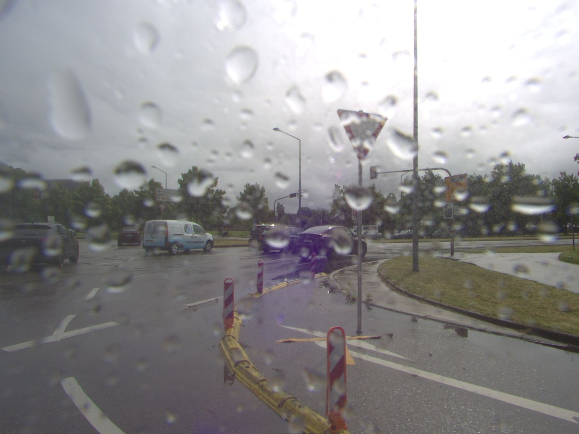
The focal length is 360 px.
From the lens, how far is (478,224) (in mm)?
67476

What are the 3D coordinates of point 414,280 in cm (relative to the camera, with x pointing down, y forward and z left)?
(166, 952, -342)

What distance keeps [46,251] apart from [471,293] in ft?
41.1

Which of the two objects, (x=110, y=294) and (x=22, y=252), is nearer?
(x=110, y=294)

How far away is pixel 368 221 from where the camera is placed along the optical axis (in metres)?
62.9

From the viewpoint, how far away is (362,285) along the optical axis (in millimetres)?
9393

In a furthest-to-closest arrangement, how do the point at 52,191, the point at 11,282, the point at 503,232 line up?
the point at 503,232 → the point at 52,191 → the point at 11,282

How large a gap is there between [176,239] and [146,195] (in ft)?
131

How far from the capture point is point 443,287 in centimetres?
869

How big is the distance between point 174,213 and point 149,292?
1882 inches

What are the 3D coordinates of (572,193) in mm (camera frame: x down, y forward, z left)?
(-4670, 69894, -57832)

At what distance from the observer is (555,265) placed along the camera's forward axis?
14.3m

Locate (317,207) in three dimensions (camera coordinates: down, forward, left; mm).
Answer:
(-1455, 56938, -4597)

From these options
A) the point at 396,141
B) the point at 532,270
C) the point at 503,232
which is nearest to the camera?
the point at 396,141

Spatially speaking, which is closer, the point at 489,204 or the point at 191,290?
the point at 191,290

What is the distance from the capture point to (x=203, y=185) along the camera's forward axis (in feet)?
166

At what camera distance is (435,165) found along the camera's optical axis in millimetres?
21790

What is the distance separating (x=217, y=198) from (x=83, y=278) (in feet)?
144

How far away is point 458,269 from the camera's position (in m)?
13.5

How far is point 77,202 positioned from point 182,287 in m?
57.3

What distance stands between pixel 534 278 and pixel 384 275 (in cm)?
509

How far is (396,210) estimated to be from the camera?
5320 cm
